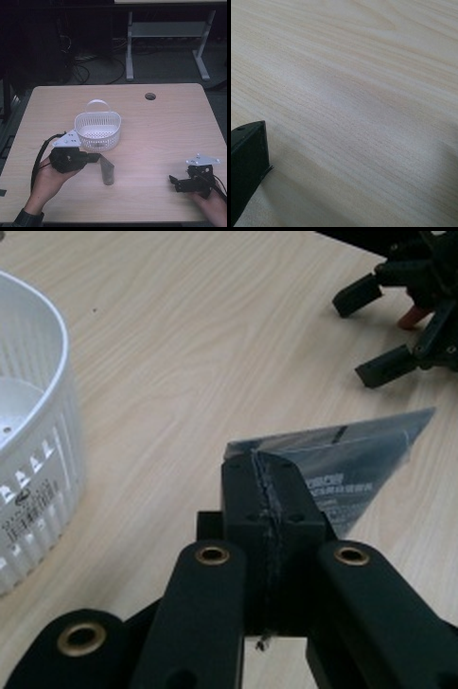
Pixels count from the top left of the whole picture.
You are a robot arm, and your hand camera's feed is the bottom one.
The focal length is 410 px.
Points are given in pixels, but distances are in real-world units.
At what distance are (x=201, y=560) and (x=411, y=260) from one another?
1.199 feet

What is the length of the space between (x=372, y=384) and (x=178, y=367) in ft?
0.50

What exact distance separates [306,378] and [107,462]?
17.1 centimetres

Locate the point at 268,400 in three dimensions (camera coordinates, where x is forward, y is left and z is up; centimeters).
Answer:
(31.4, -2.9, 4.5)

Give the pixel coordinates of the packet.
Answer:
(350,468)

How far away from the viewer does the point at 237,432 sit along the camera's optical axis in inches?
11.45

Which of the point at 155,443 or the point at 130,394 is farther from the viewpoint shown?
the point at 130,394

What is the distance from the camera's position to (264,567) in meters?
0.08

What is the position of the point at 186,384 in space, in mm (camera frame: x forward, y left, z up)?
(311, 33, 57)

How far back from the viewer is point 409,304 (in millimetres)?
421

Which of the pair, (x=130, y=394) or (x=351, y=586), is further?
(x=130, y=394)

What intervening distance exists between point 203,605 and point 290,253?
18.51 inches

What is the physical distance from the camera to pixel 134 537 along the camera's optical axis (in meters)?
0.23

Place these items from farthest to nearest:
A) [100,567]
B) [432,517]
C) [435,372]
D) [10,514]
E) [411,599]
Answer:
[435,372] > [432,517] > [100,567] > [10,514] > [411,599]

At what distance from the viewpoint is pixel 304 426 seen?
0.30 metres

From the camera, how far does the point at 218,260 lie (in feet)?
1.38

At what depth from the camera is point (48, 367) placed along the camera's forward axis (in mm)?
223

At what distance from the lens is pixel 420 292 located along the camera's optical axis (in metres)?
0.35
